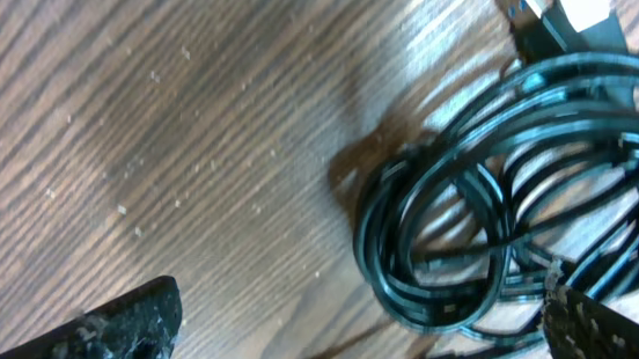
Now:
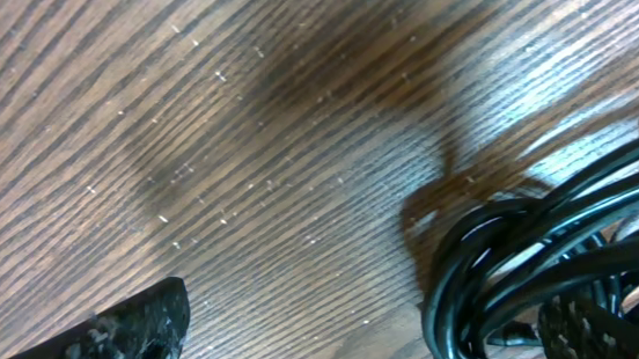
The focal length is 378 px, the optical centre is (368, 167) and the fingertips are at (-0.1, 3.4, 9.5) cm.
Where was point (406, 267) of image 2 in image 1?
[341, 220]
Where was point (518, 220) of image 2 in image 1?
[415, 162]
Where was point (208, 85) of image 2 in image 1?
[146, 86]
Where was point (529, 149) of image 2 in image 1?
[421, 106]
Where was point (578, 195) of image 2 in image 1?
[457, 132]
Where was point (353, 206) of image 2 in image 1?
[288, 174]
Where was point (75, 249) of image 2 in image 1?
[42, 251]
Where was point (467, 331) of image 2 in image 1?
[393, 260]
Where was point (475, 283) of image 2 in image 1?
[391, 217]
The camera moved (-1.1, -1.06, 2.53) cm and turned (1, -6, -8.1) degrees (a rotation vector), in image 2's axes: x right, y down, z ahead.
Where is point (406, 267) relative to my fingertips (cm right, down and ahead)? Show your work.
In image 1: (341, 220)
Lens distortion: small
With the camera's turn undone = (341, 220) rotated by (-1, 6, 8.1) degrees = (373, 225)
Parallax in y = 225 - 267 = -42 px
Pixels from centre = 225 - 167 = 58 px
Depth = (focal length * move down - pixels from centre * move ahead) / parallax = (378 * (-1.06) - 58 * 2.53) / (-42) = (-400.68 - 146.74) / (-42) = -547.42 / (-42) = 13.0 cm
Right of the camera = (x - centre x) * depth / focal length = (406 - 368) * 13.0 / 378 = 1.3 cm
Down from the camera = (y - centre y) * depth / focal length = (267 - 167) * 13.0 / 378 = 3.4 cm
From the fingertips = (right, down, depth) - fingertips = (1.3, 3.4, 13.0) - (-0.1, 3.4, 9.5) = (1.4, 0.0, 3.5) cm
Would the fingertips close on that exact spot? no
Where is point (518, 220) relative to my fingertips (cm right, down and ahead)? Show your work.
In image 1: (415, 162)
Lens distortion: small
With the camera's turn undone = (415, 162) rotated by (-1, 6, 8.1) degrees = (456, 178)
Parallax in x = 456 - 518 = -62 px
Pixels from centre = 456 - 368 = 88 px
Depth = (focal length * move right - pixels from centre * move ahead) / parallax = (378 * (-1.1) - 88 * 2.53) / (-62) = (-415.8 - 222.64) / (-62) = -638.44 / (-62) = 10.3 cm
Right of the camera = (x - centre x) * depth / focal length = (518 - 368) * 10.3 / 378 = 4.1 cm
Down from the camera = (y - centre y) * depth / focal length = (220 - 167) * 10.3 / 378 = 1.4 cm
From the fingertips = (right, down, depth) - fingertips = (4.1, 1.4, 10.3) - (-0.1, 3.4, 9.5) = (4.2, -2.0, 0.8) cm
Would the fingertips close on that exact spot? no
